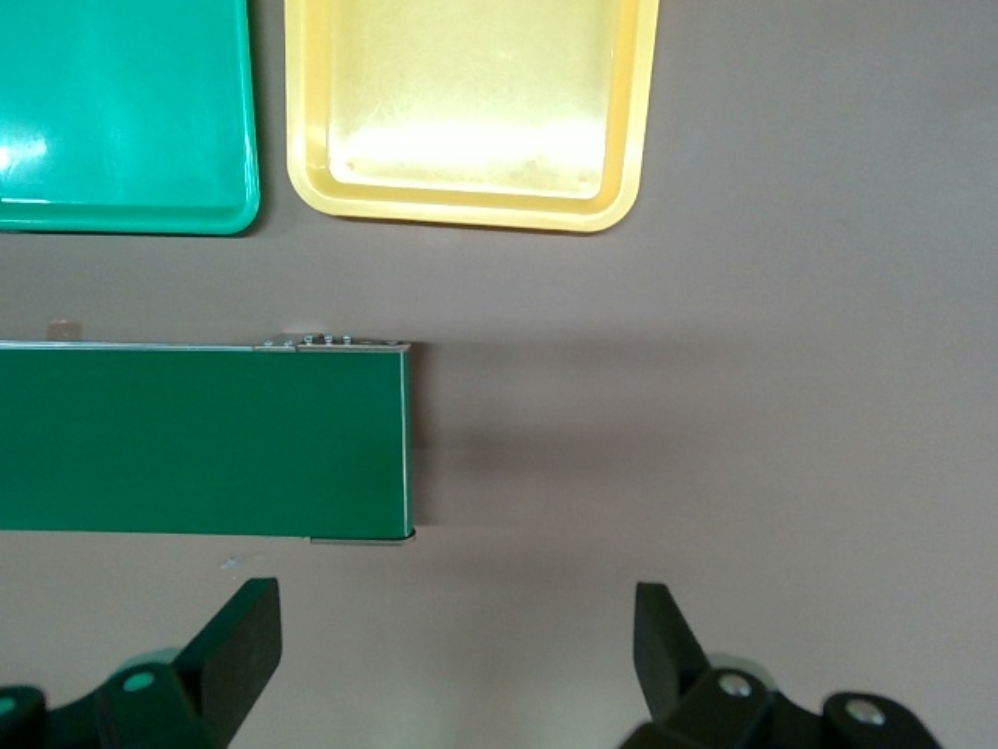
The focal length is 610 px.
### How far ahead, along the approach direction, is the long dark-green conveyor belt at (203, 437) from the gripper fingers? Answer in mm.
Measured along the approach axis, the fingertips are short of the long dark-green conveyor belt at (203, 437) by 298 millimetres.

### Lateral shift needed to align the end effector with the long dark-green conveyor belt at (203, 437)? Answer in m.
The lateral shift required before the jaws line up with the long dark-green conveyor belt at (203, 437) is 0.216 metres left.

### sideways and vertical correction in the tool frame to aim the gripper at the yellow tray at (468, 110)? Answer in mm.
The alignment correction needed for the yellow tray at (468, 110) in the gripper's own frame is 13 millimetres left and 230 millimetres up.

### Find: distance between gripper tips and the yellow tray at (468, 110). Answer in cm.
The yellow tray at (468, 110) lies roughly 40.4 centimetres from the fingertips.

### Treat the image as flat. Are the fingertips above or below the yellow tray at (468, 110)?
In the image, the fingertips are below the yellow tray at (468, 110).

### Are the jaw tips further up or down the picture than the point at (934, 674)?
The jaw tips are further up in the picture.

